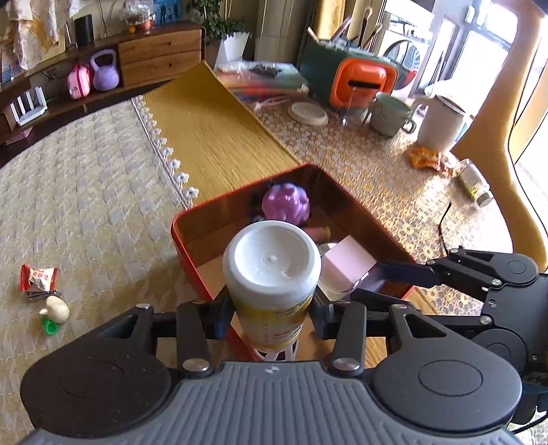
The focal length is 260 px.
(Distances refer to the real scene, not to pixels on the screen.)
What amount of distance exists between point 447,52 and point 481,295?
2.874m

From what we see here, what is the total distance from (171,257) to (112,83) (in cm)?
148.5

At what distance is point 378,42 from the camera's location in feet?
4.201

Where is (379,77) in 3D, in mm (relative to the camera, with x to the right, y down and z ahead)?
(245, -340, 470)

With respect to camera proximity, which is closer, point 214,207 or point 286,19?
point 214,207

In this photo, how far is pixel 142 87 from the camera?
48.73 inches

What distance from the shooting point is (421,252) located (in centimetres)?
31.9

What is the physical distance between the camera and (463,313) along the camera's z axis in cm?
26.6

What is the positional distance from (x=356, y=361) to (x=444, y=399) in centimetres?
2.7

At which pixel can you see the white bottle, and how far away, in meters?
(272, 274), 0.091 meters

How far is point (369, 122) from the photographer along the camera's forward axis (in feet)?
1.716

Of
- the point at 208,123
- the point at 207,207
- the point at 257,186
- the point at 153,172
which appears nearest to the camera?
the point at 207,207

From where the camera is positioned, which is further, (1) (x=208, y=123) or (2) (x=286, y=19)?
(2) (x=286, y=19)

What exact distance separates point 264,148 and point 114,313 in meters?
0.321

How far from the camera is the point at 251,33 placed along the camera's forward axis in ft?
4.483

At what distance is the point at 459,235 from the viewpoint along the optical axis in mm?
353

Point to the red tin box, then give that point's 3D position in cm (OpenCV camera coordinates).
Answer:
[185, 219], at (-8.0, -0.8, 23.0)

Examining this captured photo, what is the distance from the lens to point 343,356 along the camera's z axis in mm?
63

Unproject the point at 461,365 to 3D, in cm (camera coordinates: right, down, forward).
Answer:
(5.1, 3.7, 4.7)
